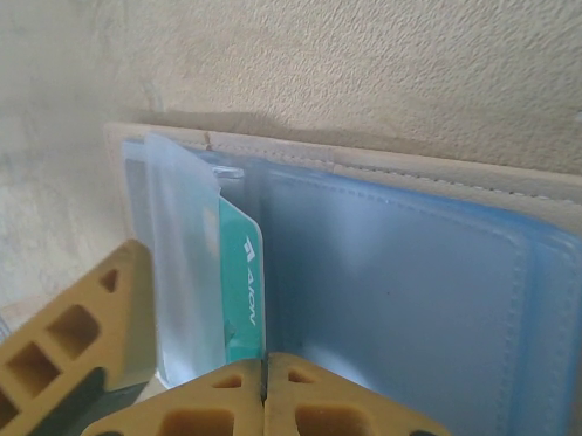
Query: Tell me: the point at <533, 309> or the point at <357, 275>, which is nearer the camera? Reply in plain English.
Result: Weighing the point at <533, 309> against the point at <357, 275> for camera distance, the nearer is the point at <533, 309>.
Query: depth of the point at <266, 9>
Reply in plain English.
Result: The point at <266, 9> is at a depth of 0.098 m.
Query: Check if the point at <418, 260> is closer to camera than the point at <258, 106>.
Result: yes
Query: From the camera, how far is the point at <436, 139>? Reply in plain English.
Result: Judging by eye, the point at <436, 139> is 0.078 m from the camera.
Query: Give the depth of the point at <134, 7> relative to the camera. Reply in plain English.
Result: In this image, the depth of the point at <134, 7> is roughly 0.137 m.
